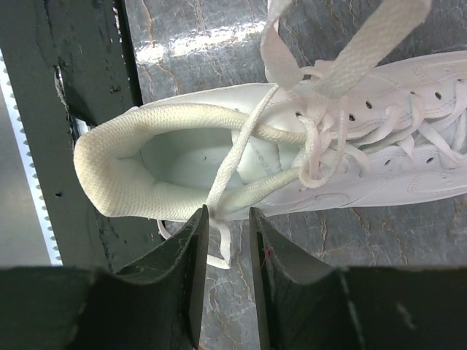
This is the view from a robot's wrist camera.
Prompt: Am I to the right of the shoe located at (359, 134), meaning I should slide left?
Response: No.

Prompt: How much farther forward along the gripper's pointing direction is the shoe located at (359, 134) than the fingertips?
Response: About 1.5cm.

